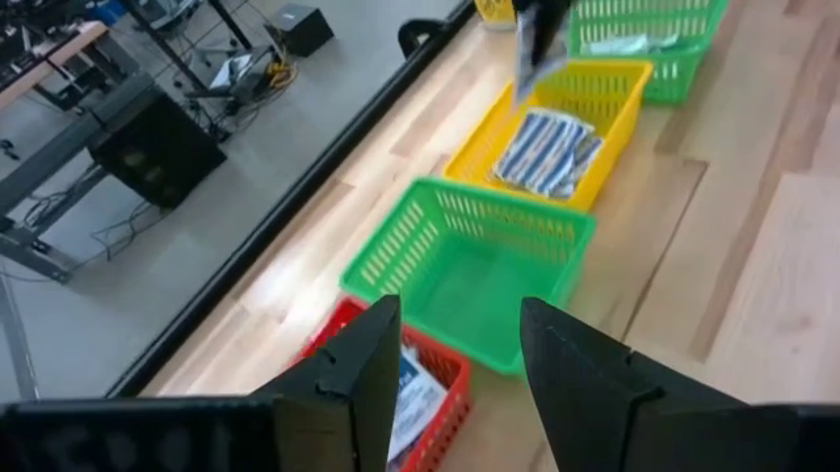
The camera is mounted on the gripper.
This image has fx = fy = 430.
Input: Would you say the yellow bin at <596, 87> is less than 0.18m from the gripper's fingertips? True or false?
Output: False
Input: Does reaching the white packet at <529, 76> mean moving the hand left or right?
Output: right
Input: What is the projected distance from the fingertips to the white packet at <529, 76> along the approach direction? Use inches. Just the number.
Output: 7.4
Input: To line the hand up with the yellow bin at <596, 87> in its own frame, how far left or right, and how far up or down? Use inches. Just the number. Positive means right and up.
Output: [5.4, 2.2]
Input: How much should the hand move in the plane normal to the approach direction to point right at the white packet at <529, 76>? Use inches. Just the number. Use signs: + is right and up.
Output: [2.2, 2.4]
